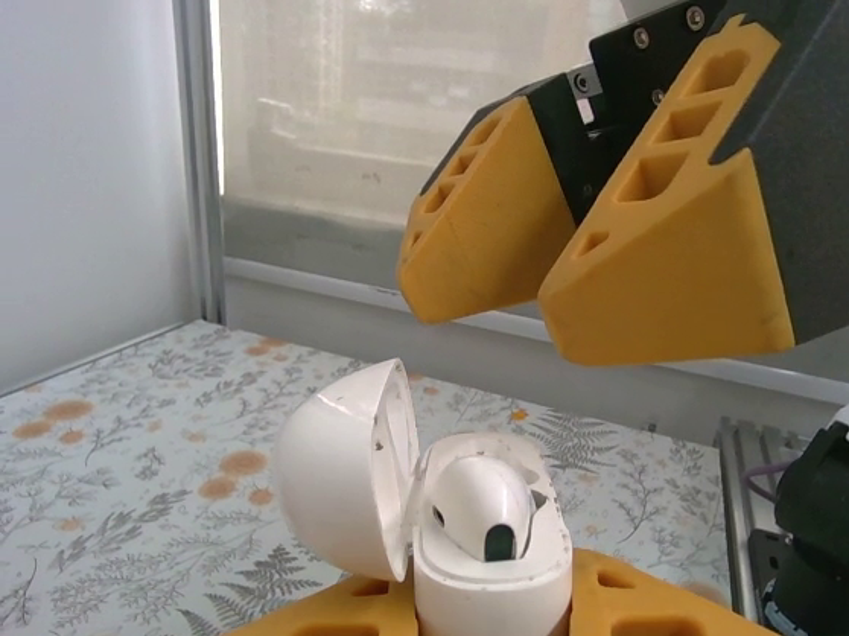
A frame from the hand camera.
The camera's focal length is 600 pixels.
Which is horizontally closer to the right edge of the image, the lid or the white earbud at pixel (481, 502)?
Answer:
the white earbud
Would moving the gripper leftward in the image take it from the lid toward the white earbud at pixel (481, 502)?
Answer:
no
